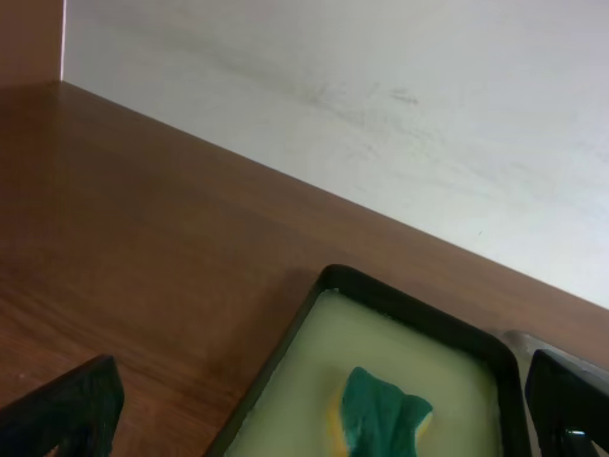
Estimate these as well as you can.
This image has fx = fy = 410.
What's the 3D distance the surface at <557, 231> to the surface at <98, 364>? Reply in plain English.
The 3D distance between the surface at <557, 231> and the surface at <98, 364> comes to 64.1 centimetres.
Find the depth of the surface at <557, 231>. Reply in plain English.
The surface at <557, 231> lies at roughly 57.9 centimetres from the camera.
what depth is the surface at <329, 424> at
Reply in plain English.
The photo places the surface at <329, 424> at a depth of 28.8 centimetres.
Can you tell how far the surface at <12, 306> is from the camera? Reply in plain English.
Looking through the camera, the surface at <12, 306> is about 29.4 centimetres away.
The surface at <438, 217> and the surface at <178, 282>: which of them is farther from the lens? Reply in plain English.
Comparing how far the surface at <438, 217> and the surface at <178, 282> are from the camera, the farther is the surface at <438, 217>.
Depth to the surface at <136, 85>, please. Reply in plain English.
From where the picture was taken, the surface at <136, 85> is about 67.5 centimetres away.
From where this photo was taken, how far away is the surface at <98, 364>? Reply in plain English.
In this image, the depth of the surface at <98, 364> is roughly 8.9 centimetres.
